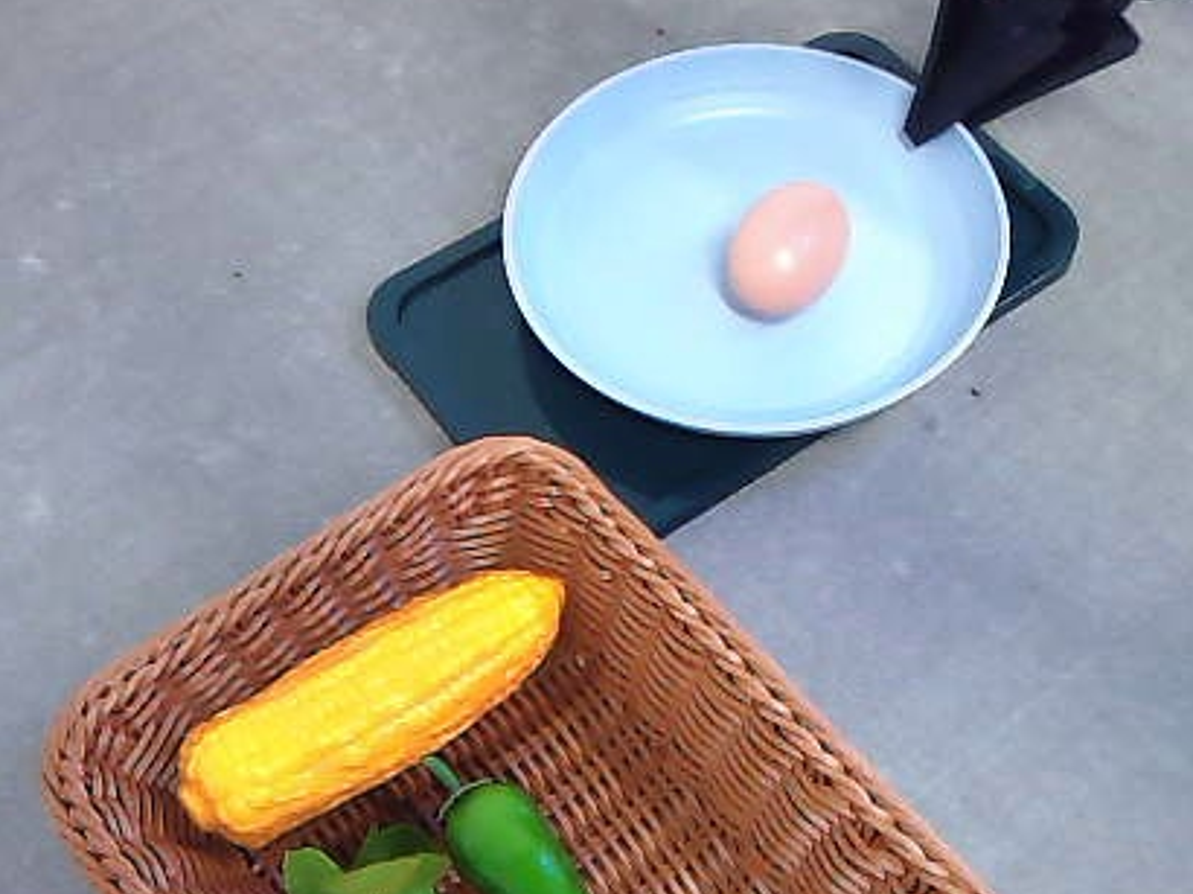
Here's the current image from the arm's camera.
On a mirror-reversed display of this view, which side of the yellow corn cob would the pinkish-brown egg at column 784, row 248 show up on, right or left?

Left

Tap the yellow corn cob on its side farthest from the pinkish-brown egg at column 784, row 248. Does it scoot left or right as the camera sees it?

Right

